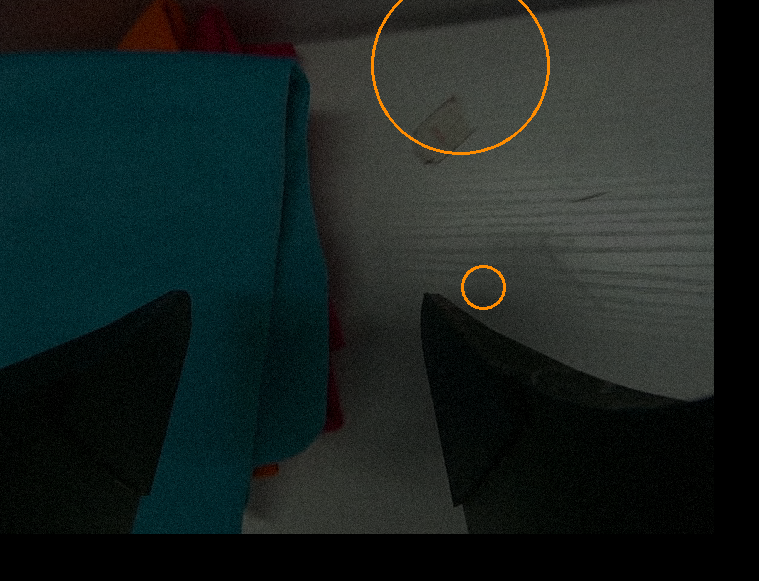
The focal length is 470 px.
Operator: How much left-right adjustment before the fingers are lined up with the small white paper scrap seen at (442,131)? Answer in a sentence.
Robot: The arm's lateral step to align the jaws with the small white paper scrap seen at (442,131) is 62 mm to the right.
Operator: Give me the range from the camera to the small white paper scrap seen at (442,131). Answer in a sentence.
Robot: The camera is separated from the small white paper scrap seen at (442,131) by 224 mm.
